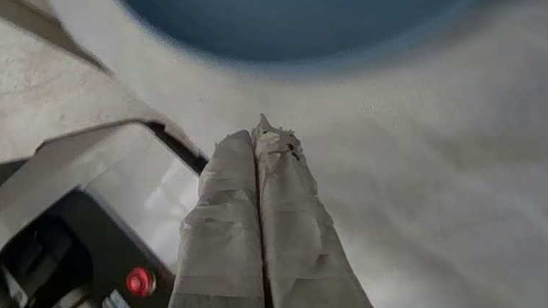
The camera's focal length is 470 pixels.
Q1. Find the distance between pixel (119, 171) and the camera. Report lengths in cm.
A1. 49.4 centimeters.

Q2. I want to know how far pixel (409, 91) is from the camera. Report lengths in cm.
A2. 17.8 centimeters.

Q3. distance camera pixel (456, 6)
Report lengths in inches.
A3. 6.2 inches.

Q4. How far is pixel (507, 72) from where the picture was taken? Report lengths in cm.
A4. 16.9 centimeters.

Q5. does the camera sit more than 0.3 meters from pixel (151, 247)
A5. Yes.

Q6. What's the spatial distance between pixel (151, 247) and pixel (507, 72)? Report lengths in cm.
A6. 38.1 centimeters.

